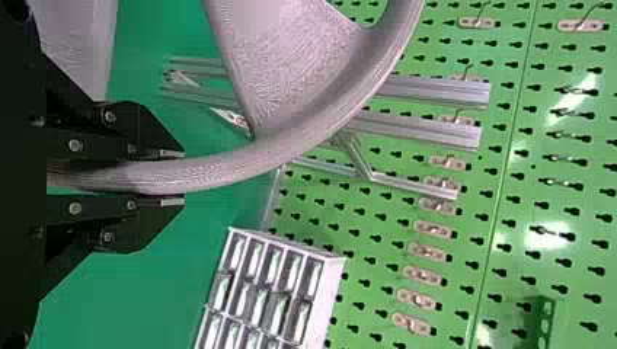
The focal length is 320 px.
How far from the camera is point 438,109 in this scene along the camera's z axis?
721 millimetres

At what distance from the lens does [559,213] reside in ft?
1.986

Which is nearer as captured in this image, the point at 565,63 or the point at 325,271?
the point at 325,271

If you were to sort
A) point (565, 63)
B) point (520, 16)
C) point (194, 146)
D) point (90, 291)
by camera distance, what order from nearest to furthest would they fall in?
point (90, 291) → point (194, 146) → point (565, 63) → point (520, 16)

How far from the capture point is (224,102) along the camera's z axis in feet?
1.271

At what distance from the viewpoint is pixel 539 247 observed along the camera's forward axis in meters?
0.603

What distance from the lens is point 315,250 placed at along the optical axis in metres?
0.648

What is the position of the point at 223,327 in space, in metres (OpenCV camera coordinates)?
(-0.169, 0.294, 0.610)

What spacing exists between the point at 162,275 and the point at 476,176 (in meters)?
0.636

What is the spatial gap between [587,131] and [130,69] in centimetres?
81.2

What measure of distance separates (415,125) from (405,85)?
0.147ft

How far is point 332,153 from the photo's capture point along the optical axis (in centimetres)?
78.1

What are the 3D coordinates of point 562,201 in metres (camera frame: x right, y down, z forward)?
(0.494, 0.047, 0.608)

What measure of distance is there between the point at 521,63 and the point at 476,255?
0.434m

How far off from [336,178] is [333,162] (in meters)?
0.042

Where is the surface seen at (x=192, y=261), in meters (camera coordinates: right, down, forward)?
(-0.213, 0.152, 0.570)

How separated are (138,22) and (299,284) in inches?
18.82

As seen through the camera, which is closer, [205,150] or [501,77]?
[205,150]

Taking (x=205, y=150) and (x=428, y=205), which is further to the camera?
(x=428, y=205)

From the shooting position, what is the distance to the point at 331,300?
66.6 cm

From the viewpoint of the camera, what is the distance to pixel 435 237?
0.664 m

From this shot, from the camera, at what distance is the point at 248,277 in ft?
2.027

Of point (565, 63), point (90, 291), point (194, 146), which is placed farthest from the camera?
point (565, 63)
